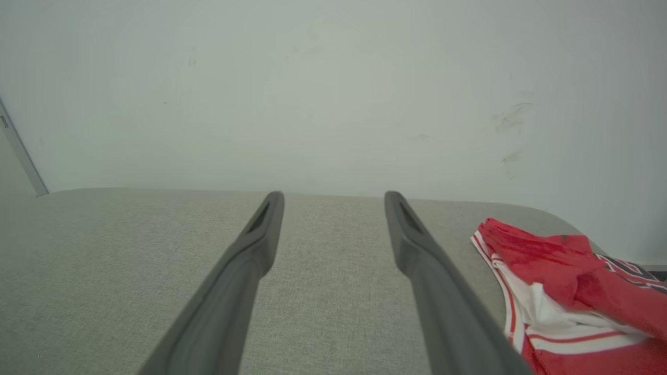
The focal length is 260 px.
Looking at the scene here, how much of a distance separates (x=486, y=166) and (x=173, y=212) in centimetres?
67.6

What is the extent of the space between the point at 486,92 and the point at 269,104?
49.5 cm

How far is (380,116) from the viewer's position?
0.597 m

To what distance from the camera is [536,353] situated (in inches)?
7.87

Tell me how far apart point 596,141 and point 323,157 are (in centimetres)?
62.6

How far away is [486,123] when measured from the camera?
565 millimetres

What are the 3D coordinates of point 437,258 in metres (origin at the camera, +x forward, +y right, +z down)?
(0.075, 0.032, 0.022)

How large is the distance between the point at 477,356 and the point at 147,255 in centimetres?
39.1

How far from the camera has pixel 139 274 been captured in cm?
29.8

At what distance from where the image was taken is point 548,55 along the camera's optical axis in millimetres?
494

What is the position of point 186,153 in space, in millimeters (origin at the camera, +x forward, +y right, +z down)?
(714, -409, -90)

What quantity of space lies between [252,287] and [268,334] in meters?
0.190

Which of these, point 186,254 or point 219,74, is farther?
point 219,74

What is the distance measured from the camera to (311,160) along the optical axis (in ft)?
2.191

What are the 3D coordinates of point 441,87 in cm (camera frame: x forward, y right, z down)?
(55.1, 24.0, -21.4)

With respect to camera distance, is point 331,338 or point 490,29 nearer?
point 331,338

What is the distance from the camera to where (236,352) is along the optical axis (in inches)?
2.46

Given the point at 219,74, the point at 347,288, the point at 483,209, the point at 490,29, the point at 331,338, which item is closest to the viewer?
the point at 331,338

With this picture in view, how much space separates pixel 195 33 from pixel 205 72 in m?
0.085

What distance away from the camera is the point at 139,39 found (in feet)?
1.983

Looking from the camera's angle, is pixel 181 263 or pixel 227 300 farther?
pixel 181 263

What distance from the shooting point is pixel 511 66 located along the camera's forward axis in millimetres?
513

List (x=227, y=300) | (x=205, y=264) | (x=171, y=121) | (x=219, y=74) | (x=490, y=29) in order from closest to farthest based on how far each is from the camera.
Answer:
(x=227, y=300)
(x=205, y=264)
(x=490, y=29)
(x=219, y=74)
(x=171, y=121)
